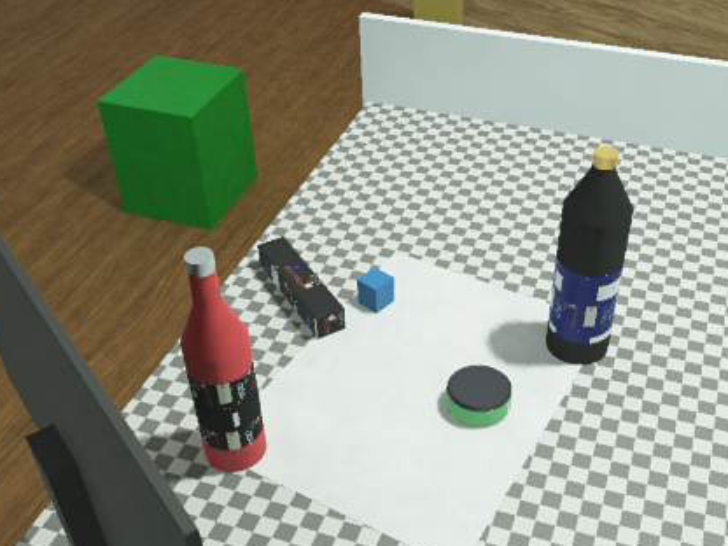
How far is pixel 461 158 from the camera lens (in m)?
1.659

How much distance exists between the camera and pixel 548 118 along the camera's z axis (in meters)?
1.716

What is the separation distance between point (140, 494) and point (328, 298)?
783mm

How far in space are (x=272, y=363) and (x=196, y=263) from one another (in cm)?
34.6

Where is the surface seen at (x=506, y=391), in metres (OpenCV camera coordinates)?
(0.183, 0.151, 1.136)

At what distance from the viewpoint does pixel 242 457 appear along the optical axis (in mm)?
1084

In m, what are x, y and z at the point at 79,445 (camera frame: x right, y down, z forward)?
(-0.216, 0.131, 0.695)

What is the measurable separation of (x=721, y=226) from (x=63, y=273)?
204.5cm

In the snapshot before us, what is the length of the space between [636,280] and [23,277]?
98.6 centimetres

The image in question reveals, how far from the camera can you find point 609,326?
119.2 centimetres

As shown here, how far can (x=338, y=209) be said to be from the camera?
1.540 m

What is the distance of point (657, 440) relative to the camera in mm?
1106

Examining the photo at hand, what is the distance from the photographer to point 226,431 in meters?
1.051

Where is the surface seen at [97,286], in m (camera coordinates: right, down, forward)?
(-0.805, 0.041, 2.776)

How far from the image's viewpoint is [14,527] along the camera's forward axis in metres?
2.085

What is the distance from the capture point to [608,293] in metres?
1.143
